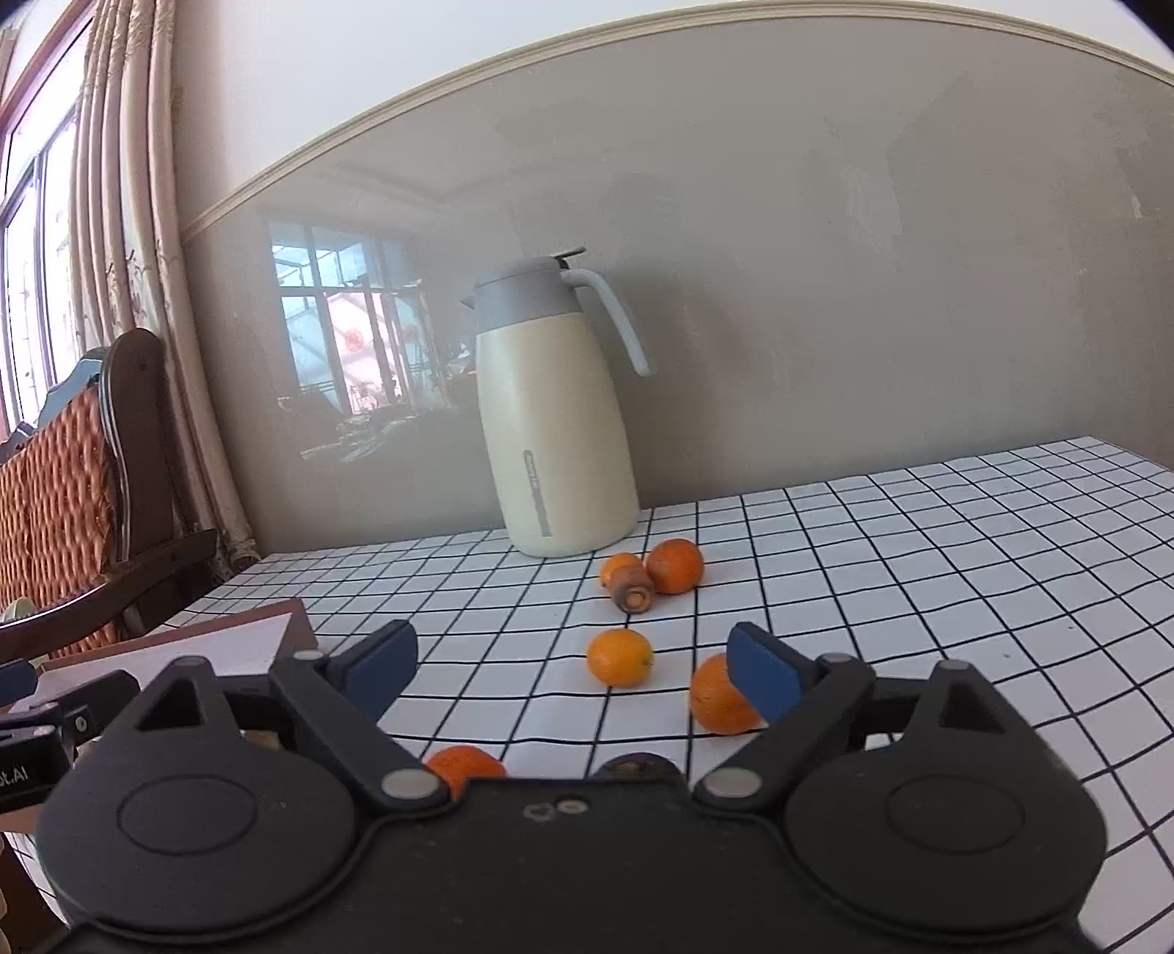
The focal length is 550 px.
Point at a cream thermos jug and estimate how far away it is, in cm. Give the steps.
Position in the image: (552, 422)
Endpoints: (545, 256), (589, 549)
Size in the image = √((589 − 545)² + (549 − 256)²) = 296 px
Real size ≈ 26.9 cm
Depth = focal length × real size / size in the image = 550 × 26.9 / 296 = 50.0 cm
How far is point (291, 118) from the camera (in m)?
0.587
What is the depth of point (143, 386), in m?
0.627
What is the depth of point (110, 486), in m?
0.587
